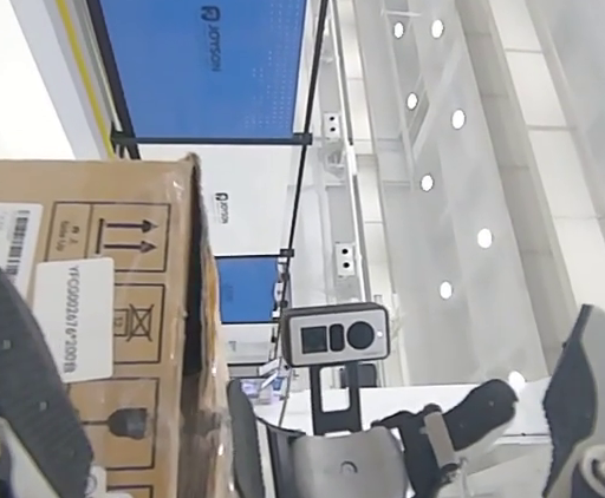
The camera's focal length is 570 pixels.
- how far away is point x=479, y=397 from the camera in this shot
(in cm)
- 25.1 cm.
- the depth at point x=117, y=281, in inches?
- Approximately 8.8 in.
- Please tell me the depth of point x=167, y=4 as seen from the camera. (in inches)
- Approximately 99.6 in.
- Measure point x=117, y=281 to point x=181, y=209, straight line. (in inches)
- Around 1.6 in.
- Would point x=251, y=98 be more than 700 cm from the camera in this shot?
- no
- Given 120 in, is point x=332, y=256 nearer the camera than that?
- no
